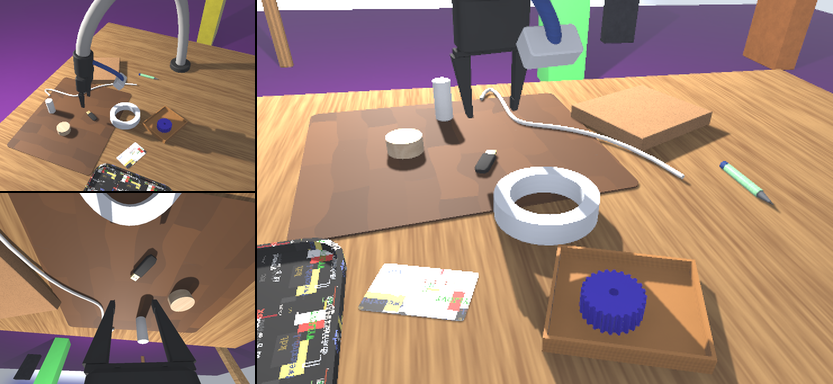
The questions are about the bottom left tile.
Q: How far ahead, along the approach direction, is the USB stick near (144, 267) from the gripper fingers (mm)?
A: 46
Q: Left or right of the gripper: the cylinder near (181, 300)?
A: right
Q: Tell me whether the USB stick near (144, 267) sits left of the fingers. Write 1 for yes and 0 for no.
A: 0
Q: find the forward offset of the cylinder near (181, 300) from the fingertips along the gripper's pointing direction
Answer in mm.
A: 38
